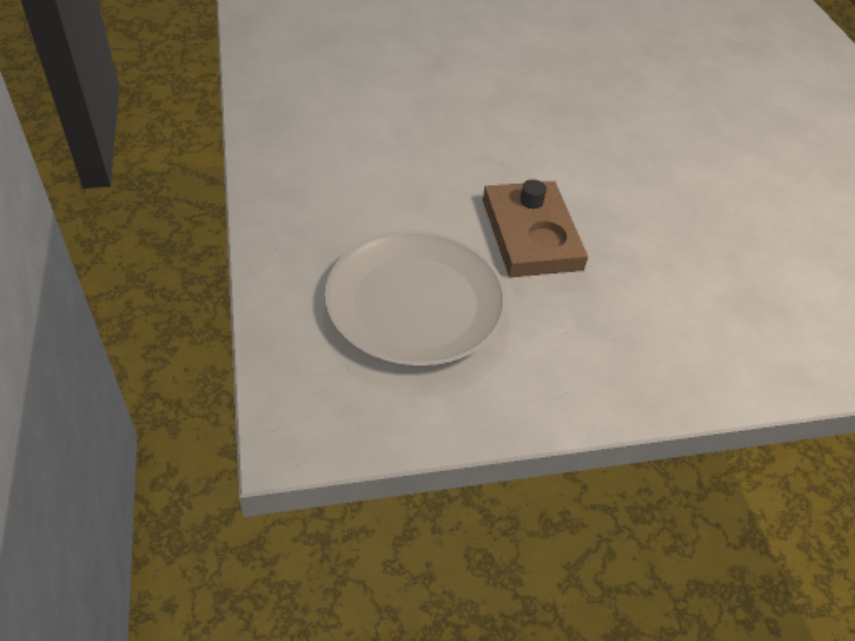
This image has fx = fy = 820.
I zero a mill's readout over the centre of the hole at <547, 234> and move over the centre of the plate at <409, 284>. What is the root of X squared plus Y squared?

12.8cm

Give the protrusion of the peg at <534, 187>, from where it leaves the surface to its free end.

1.5cm

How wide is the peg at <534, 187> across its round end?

2.1cm

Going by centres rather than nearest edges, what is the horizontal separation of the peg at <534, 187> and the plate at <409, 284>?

14.6cm

